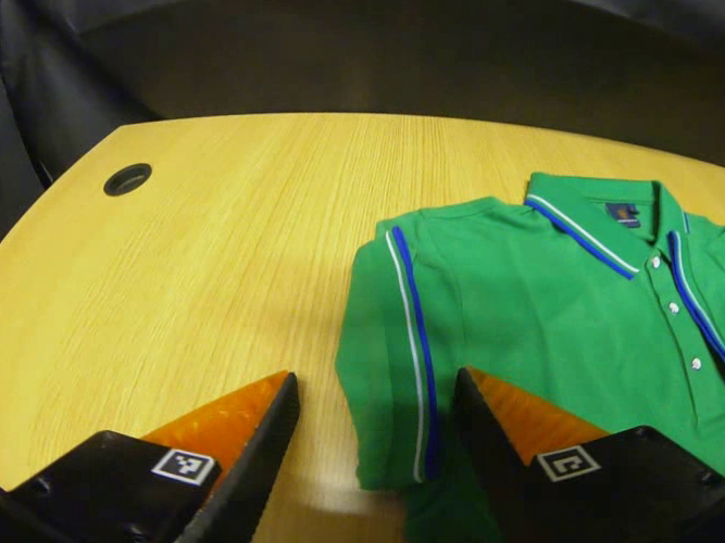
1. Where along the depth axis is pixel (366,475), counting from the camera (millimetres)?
122 millimetres
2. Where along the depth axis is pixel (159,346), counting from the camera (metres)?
0.167 metres
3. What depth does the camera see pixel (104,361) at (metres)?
0.156 metres
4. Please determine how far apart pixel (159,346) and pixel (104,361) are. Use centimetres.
4.1 centimetres
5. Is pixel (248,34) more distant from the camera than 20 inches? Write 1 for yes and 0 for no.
0
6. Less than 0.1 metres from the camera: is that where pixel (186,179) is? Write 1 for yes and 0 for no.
0
